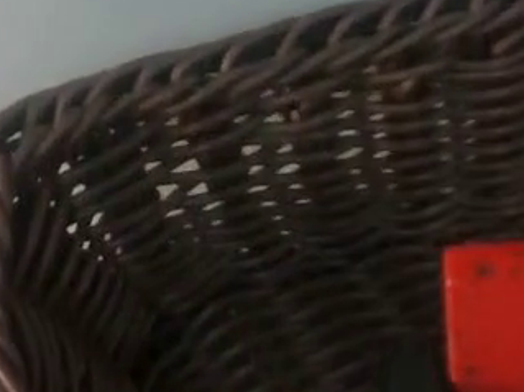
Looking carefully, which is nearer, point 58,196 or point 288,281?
point 58,196

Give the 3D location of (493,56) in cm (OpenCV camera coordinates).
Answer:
(5.3, -3.2, 22.7)

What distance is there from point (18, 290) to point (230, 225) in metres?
0.062

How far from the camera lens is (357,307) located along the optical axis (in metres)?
0.248

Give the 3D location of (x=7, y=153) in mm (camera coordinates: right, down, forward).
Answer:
(-52, -9, 205)

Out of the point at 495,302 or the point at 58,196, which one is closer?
the point at 495,302

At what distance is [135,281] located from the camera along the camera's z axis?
0.237 m

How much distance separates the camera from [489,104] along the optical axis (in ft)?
0.779

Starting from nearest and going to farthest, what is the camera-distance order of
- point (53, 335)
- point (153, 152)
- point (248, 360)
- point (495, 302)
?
point (495, 302), point (53, 335), point (153, 152), point (248, 360)

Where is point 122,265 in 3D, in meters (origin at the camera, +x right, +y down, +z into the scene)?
(-0.032, 0.016, 0.232)

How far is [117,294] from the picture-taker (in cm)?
22.9

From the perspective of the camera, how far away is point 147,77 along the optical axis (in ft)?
0.707

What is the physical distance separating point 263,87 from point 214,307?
6.0 cm

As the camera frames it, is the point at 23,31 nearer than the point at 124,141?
No

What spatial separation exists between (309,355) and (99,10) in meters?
0.095

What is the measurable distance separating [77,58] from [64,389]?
89mm

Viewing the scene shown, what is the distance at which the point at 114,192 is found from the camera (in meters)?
0.221

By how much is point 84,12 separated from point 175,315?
0.247ft

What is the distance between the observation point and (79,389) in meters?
0.202

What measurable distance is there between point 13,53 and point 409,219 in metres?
0.106

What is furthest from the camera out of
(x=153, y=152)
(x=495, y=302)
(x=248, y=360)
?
(x=248, y=360)

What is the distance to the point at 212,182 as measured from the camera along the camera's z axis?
23.2 cm

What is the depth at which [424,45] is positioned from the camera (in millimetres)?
220
